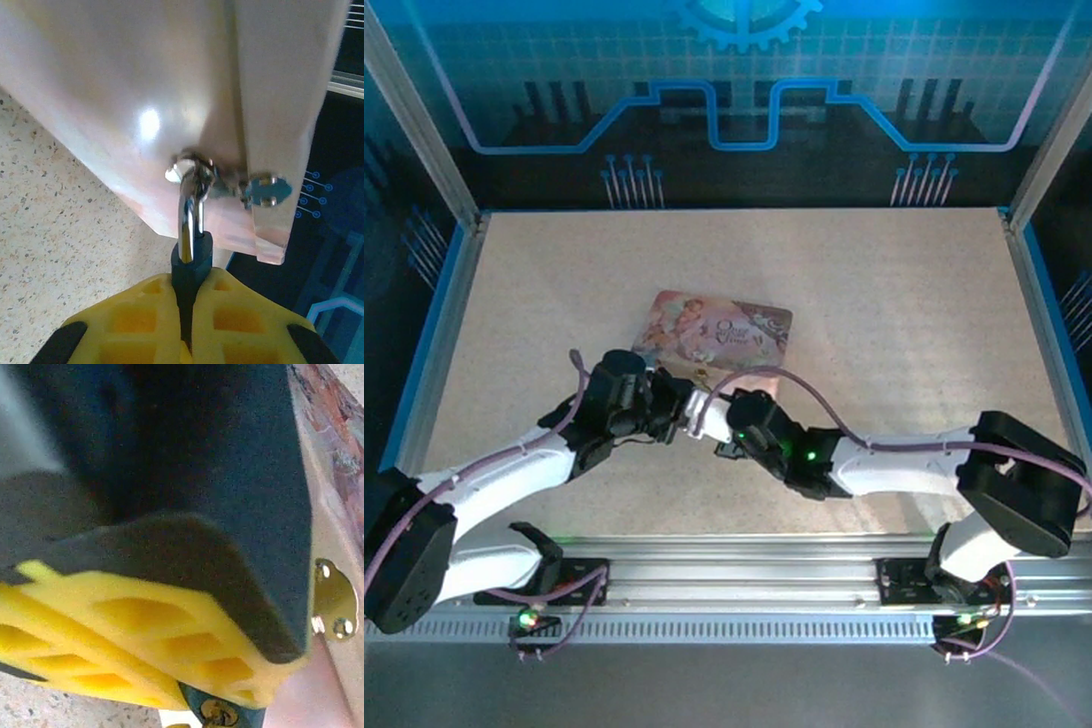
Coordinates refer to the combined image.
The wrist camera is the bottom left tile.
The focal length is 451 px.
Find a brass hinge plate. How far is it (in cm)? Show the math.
Position in the image: (334, 602)
Opposite edges: (335, 565), (335, 638)
Span in the image = 638 - 565 = 73 px
Real span ≈ 2.0 cm
Distance from the camera = focal length · real span / span in the image = 451 · 2.0 / 73 = 12.4 cm
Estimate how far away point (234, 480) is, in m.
0.04
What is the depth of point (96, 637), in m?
0.06
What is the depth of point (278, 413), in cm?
6.4
